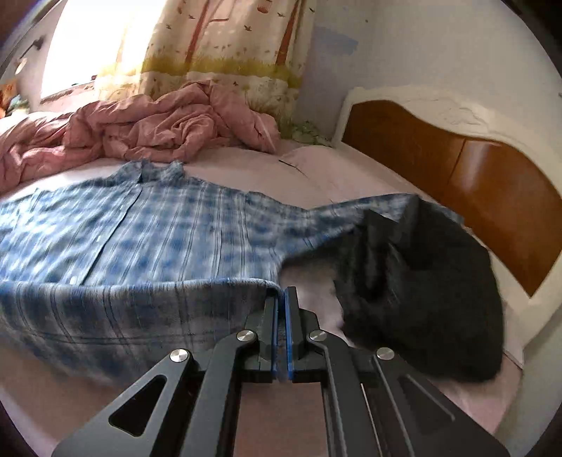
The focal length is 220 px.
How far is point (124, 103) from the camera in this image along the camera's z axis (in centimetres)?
50.7

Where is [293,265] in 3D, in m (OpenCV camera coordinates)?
(0.019, 0.042, 0.314)

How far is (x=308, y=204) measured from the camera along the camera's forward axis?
0.520 meters

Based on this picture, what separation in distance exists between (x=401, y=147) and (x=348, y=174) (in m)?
0.462

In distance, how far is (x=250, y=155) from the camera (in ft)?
2.521

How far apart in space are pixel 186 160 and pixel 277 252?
476 millimetres

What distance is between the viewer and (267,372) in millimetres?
65

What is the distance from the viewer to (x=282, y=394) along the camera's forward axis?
16.3 centimetres

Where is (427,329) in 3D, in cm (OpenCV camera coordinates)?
(13.9, 8.8, 15.6)

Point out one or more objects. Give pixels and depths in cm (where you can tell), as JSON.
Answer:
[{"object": "wooden headboard", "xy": [474, 183]}, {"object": "black garment", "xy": [422, 292], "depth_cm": 16.9}]

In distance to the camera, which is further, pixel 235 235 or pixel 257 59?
pixel 257 59

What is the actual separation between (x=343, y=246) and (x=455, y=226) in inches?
6.38

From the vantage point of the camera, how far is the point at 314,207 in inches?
20.20

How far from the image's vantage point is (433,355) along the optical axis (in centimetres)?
15.1

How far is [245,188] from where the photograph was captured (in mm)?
521

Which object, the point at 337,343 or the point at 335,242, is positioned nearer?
the point at 337,343

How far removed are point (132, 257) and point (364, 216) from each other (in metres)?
0.341

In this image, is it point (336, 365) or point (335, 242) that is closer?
point (336, 365)
